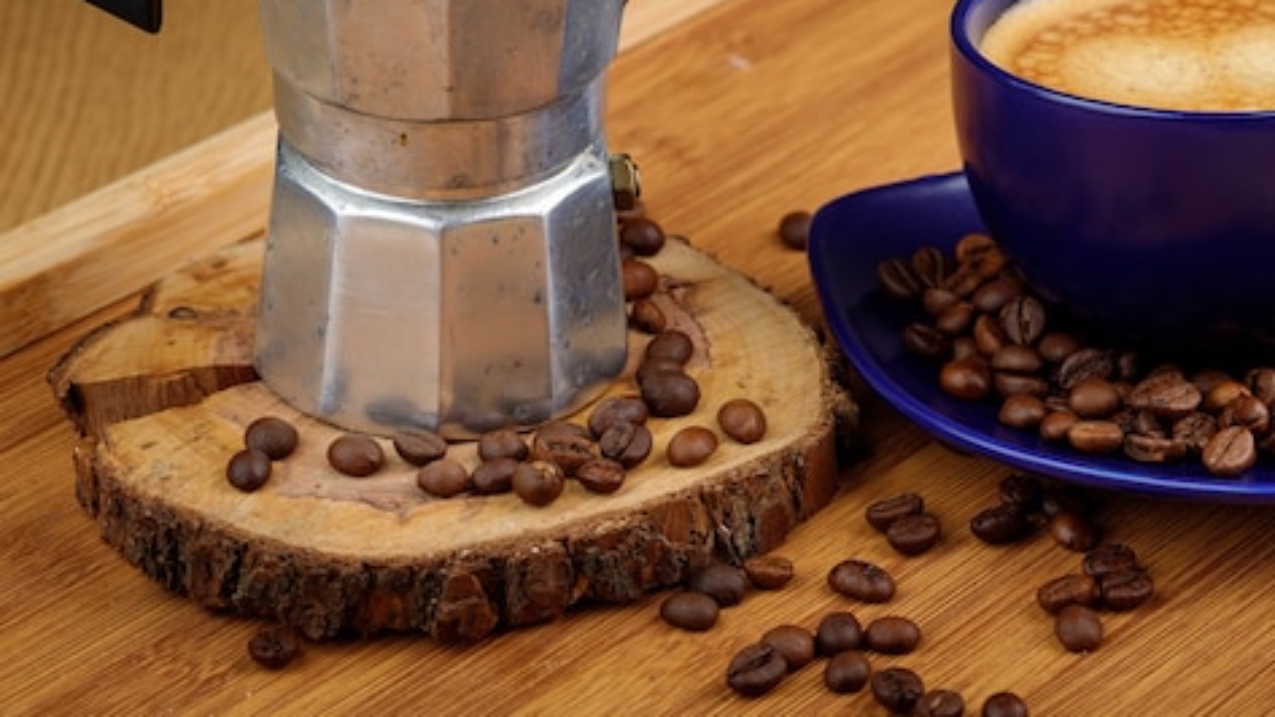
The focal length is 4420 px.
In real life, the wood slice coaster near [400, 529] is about 5.4 inches long.
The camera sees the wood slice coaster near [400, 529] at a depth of 30.9 inches.
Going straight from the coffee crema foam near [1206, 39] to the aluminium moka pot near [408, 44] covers 6.3 inches.
